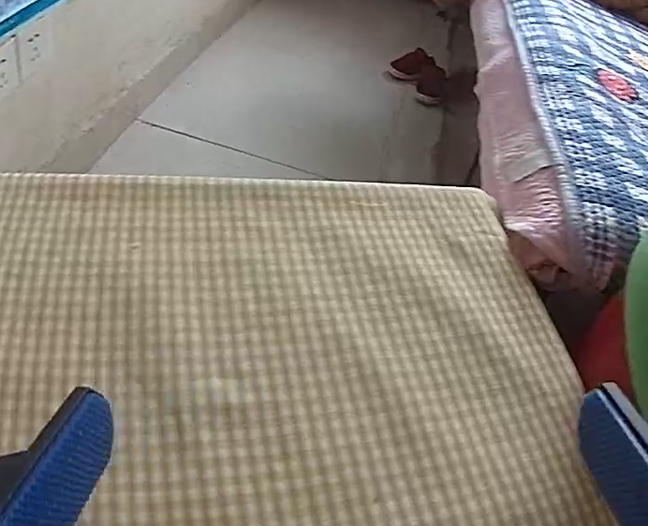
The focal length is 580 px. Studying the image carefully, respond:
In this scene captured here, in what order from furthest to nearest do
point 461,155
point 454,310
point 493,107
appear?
1. point 461,155
2. point 493,107
3. point 454,310

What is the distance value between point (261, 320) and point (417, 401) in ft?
0.396

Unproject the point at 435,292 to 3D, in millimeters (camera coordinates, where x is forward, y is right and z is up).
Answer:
(452, 88, -24)

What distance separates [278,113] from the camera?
4.706 ft

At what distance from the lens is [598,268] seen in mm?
482

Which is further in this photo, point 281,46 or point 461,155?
point 281,46

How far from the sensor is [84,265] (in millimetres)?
397

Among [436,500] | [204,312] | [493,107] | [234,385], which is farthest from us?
[493,107]

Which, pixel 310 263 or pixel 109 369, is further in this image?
pixel 310 263

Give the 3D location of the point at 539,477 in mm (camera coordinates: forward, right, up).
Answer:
(351, 144, -147)

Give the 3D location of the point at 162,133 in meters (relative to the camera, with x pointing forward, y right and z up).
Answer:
(1.276, -0.376, 0.296)

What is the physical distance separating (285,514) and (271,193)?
0.278m

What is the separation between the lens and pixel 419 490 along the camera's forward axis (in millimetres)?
332

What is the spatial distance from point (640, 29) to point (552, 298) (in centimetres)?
105.8

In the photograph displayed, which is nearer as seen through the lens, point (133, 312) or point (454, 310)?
point (133, 312)

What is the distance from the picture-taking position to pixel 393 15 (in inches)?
82.94

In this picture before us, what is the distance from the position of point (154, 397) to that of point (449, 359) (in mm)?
208

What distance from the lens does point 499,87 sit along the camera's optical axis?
2.742 ft

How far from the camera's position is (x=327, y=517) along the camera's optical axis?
0.310m

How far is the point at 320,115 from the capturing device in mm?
1467

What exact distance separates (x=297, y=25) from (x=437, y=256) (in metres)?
1.587

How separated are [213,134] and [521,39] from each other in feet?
2.416

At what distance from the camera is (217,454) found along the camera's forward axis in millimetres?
324
